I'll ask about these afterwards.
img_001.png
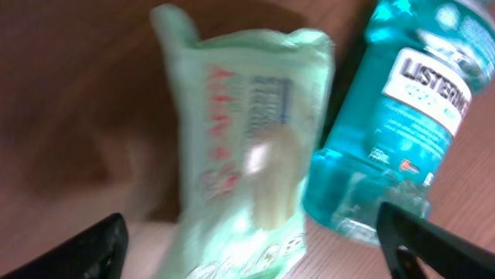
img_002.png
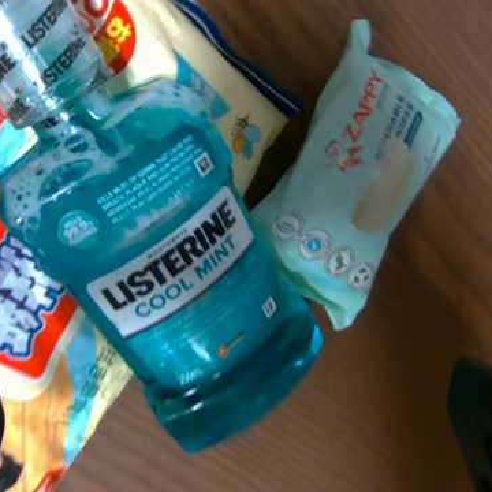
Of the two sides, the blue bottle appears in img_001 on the right.
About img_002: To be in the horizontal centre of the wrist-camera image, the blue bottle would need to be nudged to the right.
